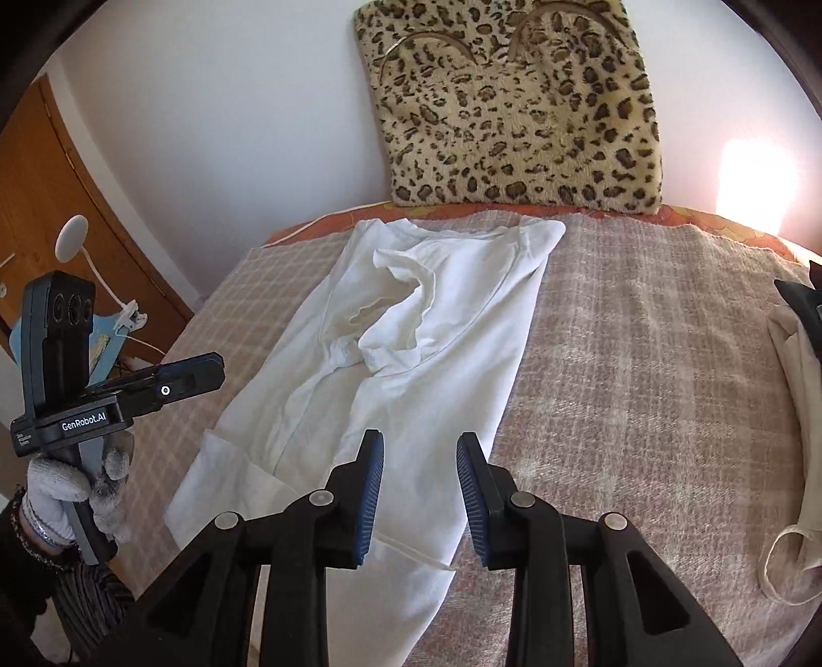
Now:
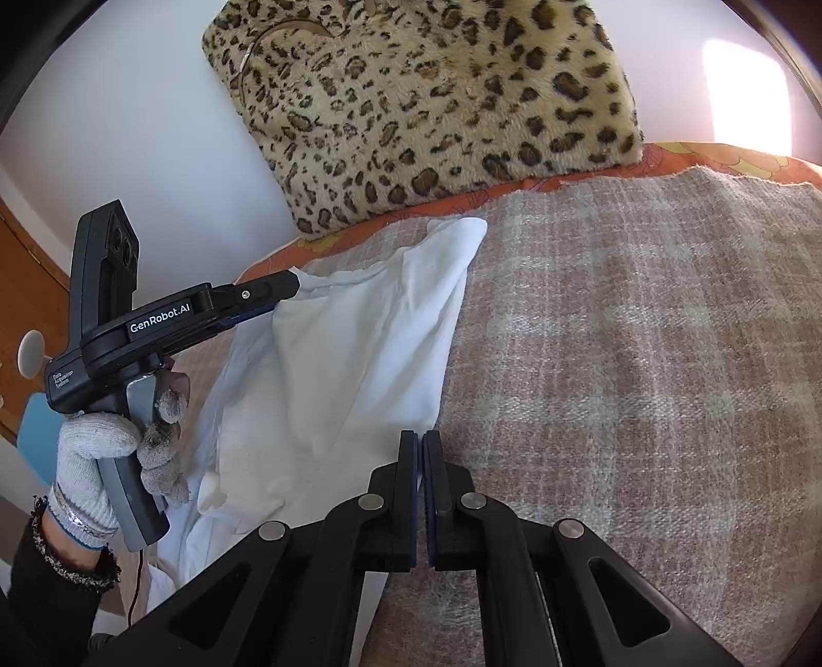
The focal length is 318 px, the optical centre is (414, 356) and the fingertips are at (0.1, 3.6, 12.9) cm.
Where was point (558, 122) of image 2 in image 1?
[612, 178]
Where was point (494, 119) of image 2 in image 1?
[573, 164]
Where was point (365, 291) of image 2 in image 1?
[482, 242]
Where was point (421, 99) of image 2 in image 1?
[528, 134]
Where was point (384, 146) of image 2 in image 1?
[491, 156]
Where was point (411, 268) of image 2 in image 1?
[526, 236]
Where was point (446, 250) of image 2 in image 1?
[547, 233]
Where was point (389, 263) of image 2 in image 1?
[497, 233]
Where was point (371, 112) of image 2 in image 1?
[489, 129]
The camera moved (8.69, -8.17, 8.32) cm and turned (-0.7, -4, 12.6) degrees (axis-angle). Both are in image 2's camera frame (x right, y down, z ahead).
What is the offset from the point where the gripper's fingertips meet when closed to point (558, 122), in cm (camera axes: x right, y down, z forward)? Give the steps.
Same point in image 1: (612, 178)
Lens distortion: too large to triangulate
Depth ≈ 15.6 cm
Right of the camera ≈ 9.8 cm
Down from the camera ≈ -15.9 cm
From the fingertips = (right, down, depth) - fingertips = (9.8, -15.9, 15.6) - (0.1, 3.6, 12.9) = (9.7, -19.5, 2.7) cm
Between the fingers? no
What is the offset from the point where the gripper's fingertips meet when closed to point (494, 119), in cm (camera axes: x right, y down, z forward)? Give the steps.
Same point in image 1: (573, 164)
Lens distortion: too large to triangulate
Depth ≈ 17.8 cm
Right of the camera ≈ 5.8 cm
Down from the camera ≈ -17.2 cm
From the fingertips = (right, down, depth) - fingertips = (5.8, -17.2, 17.8) - (0.1, 3.6, 12.9) = (5.7, -20.8, 4.9) cm
Between the fingers? no
